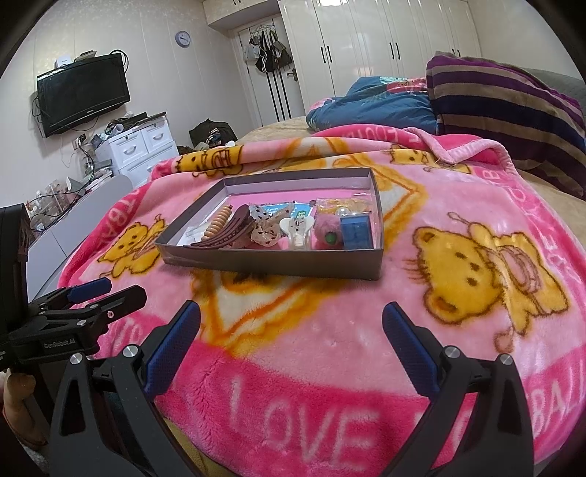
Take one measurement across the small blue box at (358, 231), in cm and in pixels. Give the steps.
Real size: about 3.2 cm
Edge pixels: (341, 233), (371, 230)
Apparent size = sqrt((371 - 341)^2 + (233 - 230)^2) = 30 px
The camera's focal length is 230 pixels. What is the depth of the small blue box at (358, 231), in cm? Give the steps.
Distance = focal length * real size / apparent size = 230 * 3.2 / 30 = 24.5 cm
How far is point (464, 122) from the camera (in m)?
0.411
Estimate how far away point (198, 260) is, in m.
0.273
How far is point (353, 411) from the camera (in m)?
0.122
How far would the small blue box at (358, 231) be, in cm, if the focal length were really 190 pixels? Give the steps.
Distance = focal length * real size / apparent size = 190 * 3.2 / 30 = 20.3 cm
